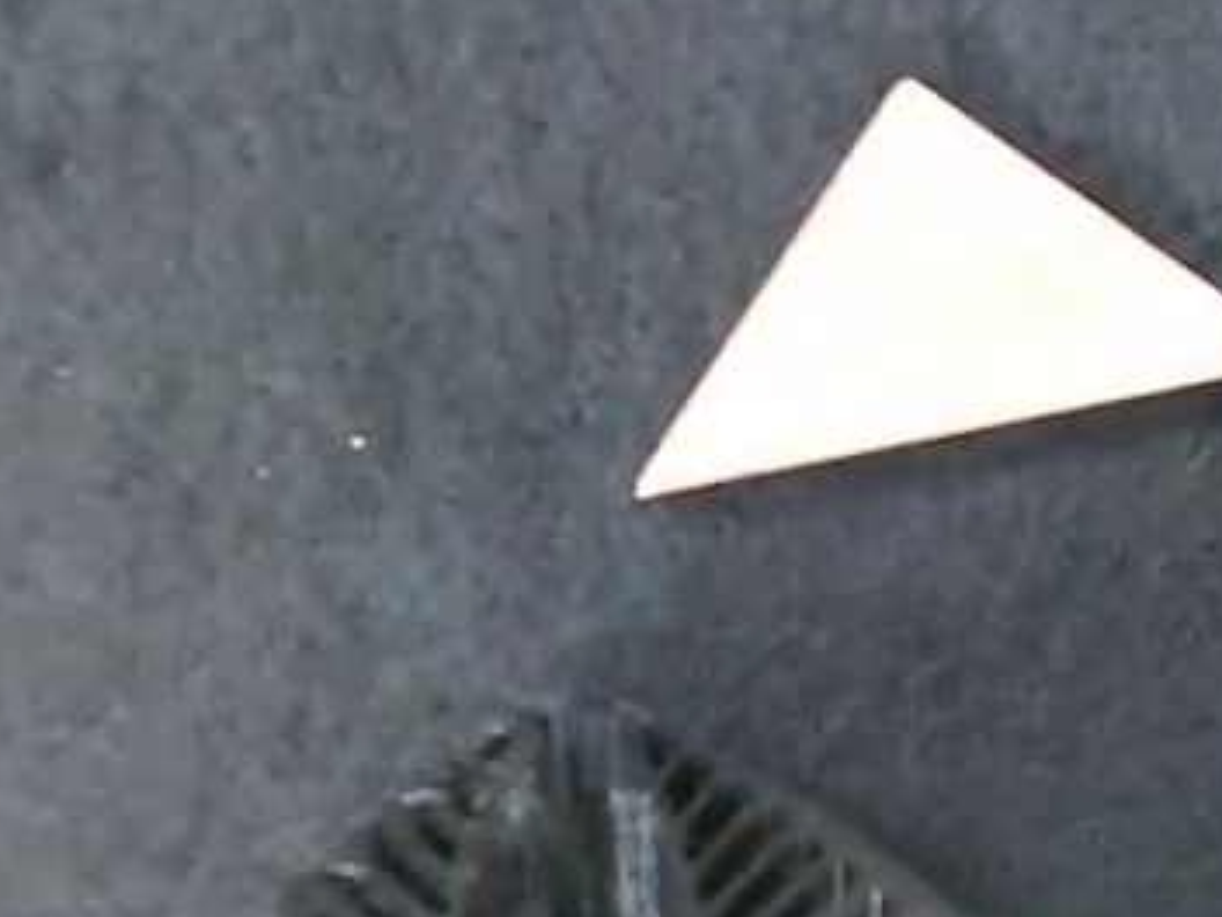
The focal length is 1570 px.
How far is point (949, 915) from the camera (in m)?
0.101
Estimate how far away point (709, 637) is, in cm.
12.4
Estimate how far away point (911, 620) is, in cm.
12.3
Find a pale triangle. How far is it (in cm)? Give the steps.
Location: (959, 307)
Endpoints: (900, 83), (972, 433)
Size in pixels = √((972 − 900)² + (433 − 83)²) = 357 px
Actual size ≈ 2.6 cm
Depth = focal length × actual size ÷ size in pixels = 1570 × 2.6 ÷ 357 = 11.4 cm
